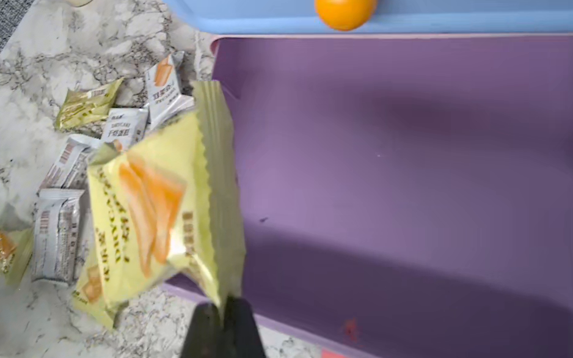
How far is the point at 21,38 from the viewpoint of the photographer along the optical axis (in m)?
0.554

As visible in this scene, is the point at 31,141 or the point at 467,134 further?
the point at 31,141

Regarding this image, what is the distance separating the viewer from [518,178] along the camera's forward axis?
9.15 inches

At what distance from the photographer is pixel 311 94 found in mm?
268

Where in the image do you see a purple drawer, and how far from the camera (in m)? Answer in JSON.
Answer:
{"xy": [441, 182], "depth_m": 0.242}

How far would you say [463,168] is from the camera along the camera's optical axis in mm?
241

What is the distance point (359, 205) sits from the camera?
249 millimetres

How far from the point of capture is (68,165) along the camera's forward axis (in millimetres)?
425

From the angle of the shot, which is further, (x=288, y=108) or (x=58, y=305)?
(x=58, y=305)

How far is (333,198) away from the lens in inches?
10.00

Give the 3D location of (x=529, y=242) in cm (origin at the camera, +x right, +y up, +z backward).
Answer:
(11.3, -2.5, -22.6)

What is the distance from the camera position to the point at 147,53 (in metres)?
0.463

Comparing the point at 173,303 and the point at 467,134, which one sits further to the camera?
the point at 173,303

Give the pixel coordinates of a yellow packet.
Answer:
[158, 209]

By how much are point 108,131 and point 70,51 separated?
17.7 centimetres

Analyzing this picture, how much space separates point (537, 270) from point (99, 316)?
1.033ft

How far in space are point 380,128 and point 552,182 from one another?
3.26 inches

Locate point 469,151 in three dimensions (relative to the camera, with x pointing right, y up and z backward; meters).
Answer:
(0.096, 0.016, -0.241)

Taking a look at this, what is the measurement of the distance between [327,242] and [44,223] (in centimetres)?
30.5
